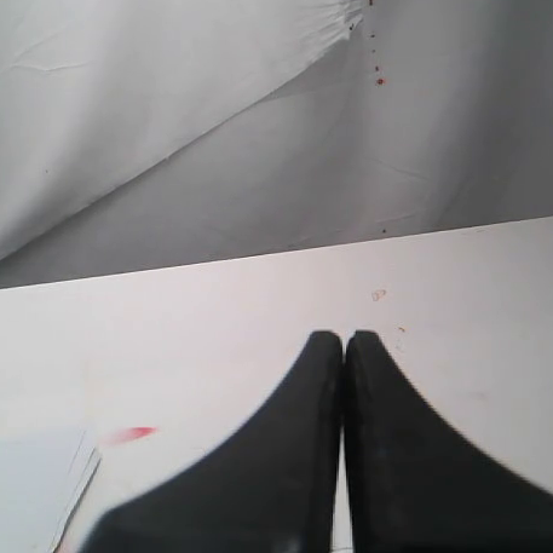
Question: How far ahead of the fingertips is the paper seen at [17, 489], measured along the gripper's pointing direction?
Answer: Counting only the direction the gripper points, the paper seen at [17, 489] is ahead of the jaw tips by 8.6 inches.

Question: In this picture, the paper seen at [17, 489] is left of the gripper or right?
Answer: The lateral correction needed for the paper seen at [17, 489] is to the left.

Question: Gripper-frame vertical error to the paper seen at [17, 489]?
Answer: The up/down move of the end effector in its own frame that lines it up with the paper seen at [17, 489] is 8.7 inches down.

